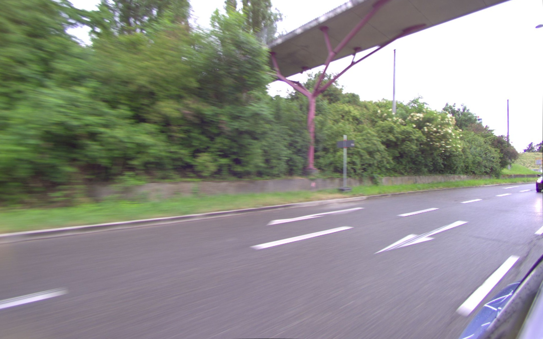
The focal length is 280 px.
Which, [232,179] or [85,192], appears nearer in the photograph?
[85,192]

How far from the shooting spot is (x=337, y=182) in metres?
16.0

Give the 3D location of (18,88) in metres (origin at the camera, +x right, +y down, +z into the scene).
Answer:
(-7.93, -2.39, 8.92)

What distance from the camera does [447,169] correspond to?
26.6m

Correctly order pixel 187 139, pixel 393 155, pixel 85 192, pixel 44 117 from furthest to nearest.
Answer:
pixel 393 155
pixel 187 139
pixel 85 192
pixel 44 117

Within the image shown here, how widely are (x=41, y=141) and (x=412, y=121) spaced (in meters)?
23.0

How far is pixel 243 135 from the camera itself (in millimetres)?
12091

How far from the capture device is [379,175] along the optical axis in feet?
60.7

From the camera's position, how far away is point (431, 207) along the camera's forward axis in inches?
429

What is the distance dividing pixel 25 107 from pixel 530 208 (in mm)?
17753

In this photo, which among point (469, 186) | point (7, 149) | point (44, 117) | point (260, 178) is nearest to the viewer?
point (7, 149)

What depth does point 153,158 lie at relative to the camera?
1060cm

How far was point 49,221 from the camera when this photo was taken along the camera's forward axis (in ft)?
20.7

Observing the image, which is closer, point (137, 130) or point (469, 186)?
point (137, 130)

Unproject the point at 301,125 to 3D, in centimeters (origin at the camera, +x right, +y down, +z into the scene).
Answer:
(212, -249, 1756)

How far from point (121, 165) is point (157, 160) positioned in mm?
1603

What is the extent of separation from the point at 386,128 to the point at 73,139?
705 inches

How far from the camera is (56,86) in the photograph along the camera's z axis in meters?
9.06

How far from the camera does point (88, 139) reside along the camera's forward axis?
8987 millimetres

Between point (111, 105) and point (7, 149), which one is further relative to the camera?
point (111, 105)

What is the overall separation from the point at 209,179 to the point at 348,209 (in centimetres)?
539

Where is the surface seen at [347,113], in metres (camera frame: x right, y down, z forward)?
(5.97, -3.81, 21.02)

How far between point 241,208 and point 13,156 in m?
6.22
